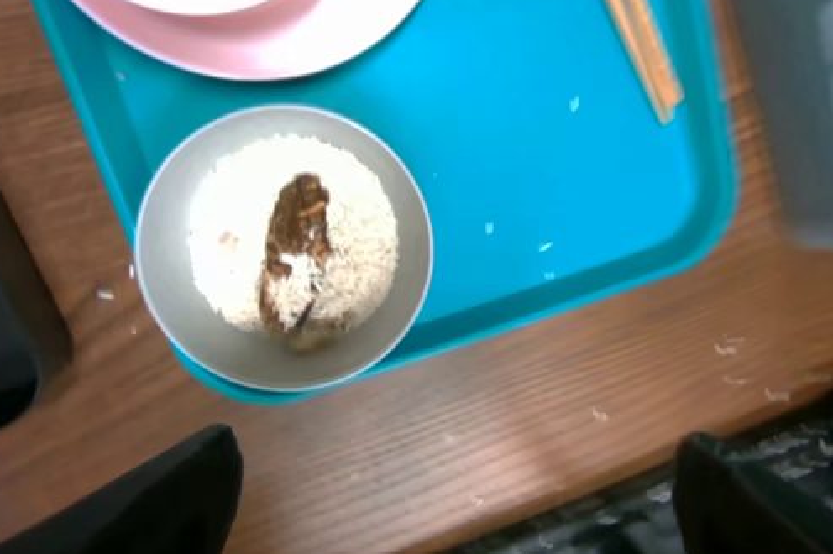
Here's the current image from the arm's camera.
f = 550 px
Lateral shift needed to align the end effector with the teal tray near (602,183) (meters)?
Right by 0.077 meters
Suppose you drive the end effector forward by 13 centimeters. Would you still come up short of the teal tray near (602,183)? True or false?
True
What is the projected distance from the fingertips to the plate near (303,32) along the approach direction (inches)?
Roughly 7.7 inches
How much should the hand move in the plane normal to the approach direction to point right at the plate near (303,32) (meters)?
Left by 0.071 meters, up by 0.057 meters
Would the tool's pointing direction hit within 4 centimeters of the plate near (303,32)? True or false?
False
